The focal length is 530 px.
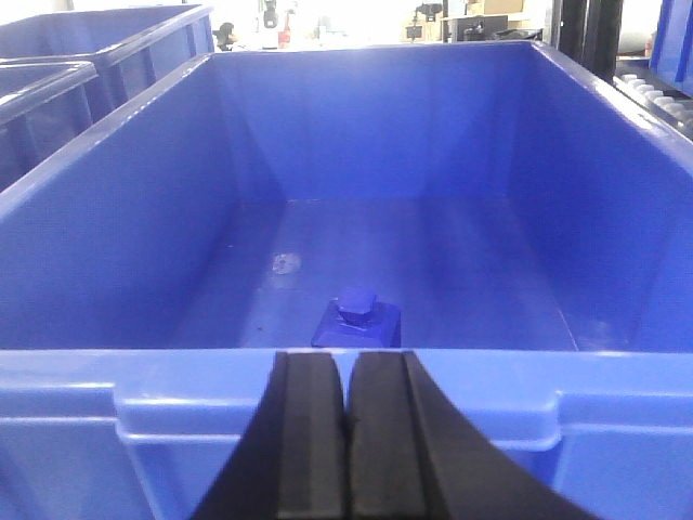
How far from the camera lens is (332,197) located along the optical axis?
622mm

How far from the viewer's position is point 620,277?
32.8 cm

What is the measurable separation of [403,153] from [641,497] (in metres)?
0.467

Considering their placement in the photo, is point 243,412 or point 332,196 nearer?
point 243,412

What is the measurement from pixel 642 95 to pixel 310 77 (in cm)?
63.0

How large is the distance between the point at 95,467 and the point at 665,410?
177 mm

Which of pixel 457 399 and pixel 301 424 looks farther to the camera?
pixel 457 399

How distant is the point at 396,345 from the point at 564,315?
0.156 metres

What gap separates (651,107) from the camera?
33.03 inches

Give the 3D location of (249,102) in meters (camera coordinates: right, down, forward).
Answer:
(-0.105, -0.151, 0.579)

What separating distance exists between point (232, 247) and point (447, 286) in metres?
0.215

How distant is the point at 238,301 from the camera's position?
1.489ft

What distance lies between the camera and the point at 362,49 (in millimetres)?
556

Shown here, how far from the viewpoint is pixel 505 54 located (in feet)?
1.788

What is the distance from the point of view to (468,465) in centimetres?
7.2

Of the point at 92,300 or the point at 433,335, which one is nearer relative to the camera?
the point at 92,300

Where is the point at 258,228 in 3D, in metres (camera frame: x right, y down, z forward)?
(-0.094, -0.015, 0.566)

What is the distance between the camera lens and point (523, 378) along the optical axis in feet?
0.501

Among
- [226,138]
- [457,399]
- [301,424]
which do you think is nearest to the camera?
[301,424]

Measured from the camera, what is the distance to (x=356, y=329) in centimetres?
31.8

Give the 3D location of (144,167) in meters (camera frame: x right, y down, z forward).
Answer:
(-0.148, -0.055, 0.393)

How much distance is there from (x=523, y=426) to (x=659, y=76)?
100.0cm

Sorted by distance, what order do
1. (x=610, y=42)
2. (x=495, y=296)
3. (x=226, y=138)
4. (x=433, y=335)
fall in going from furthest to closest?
(x=610, y=42) → (x=226, y=138) → (x=495, y=296) → (x=433, y=335)
